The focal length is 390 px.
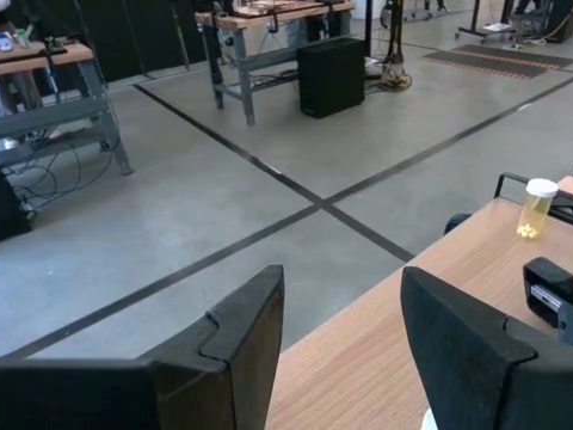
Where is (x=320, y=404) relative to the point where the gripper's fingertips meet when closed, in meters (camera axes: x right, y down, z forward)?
(0.006, 0.114, 0.162)

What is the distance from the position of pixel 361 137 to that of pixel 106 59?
3.002 meters

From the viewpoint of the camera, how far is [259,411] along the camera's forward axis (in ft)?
0.257

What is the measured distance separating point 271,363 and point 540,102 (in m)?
3.946

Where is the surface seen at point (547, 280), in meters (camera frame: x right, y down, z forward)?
(0.204, 0.051, 0.286)

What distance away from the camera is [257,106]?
143.55 inches

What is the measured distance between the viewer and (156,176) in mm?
2714

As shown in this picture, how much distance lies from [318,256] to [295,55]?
2154 millimetres

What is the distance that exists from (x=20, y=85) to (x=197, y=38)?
2.304 metres

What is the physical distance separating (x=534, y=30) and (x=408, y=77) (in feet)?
6.985

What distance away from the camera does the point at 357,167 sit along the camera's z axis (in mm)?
2558

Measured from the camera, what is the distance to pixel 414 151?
105.31 inches

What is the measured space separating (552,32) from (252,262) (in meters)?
4.931

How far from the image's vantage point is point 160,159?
9.577 ft

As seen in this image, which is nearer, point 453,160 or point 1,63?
point 1,63

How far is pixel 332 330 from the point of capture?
32.4 centimetres

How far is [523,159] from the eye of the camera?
2.437 meters

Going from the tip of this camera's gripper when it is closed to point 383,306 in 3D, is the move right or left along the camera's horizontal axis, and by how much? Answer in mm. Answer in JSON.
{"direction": "right", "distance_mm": 69}

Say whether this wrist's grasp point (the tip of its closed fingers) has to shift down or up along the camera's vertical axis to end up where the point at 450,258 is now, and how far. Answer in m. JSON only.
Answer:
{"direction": "down", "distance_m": 0.024}

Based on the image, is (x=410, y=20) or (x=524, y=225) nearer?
(x=524, y=225)

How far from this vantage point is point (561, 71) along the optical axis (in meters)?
3.809

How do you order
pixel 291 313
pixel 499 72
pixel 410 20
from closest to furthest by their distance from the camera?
pixel 291 313, pixel 499 72, pixel 410 20

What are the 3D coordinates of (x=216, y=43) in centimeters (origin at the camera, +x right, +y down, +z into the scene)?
(-60.8, -150.6, 344.9)

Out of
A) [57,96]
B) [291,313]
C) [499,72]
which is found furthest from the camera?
[499,72]

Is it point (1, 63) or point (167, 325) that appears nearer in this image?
point (167, 325)

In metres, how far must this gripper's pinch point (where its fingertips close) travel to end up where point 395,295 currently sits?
0.259

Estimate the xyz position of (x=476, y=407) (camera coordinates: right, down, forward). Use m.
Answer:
(0.034, 0.034, 0.065)
